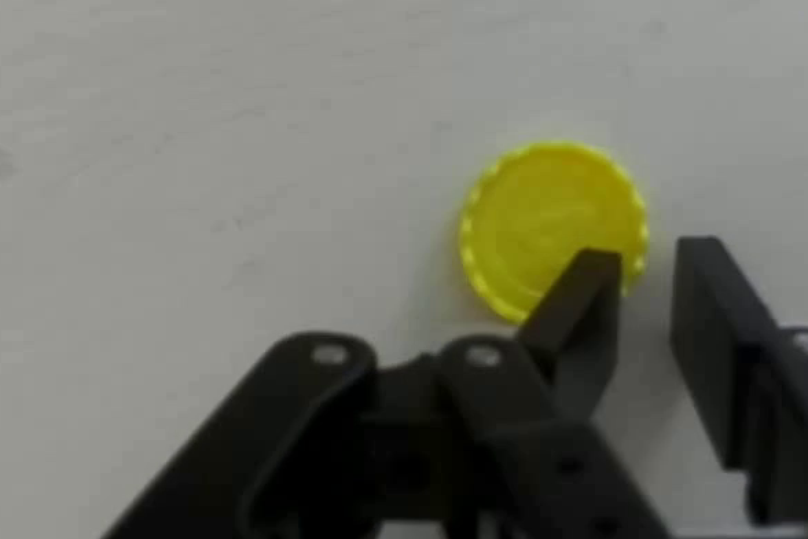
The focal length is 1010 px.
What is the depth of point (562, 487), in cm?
9.5
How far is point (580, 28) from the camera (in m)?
0.171
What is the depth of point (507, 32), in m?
0.170
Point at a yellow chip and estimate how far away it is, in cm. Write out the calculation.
Pixel: (553, 205)
Edge pixels: (460, 254), (638, 194)
Apparent size = √((638 - 460)² + (254 - 194)²) = 188 px
Real size ≈ 3.1 cm
Distance from the camera = focal length × real size / apparent size = 1010 × 3.1 / 188 = 16.7 cm
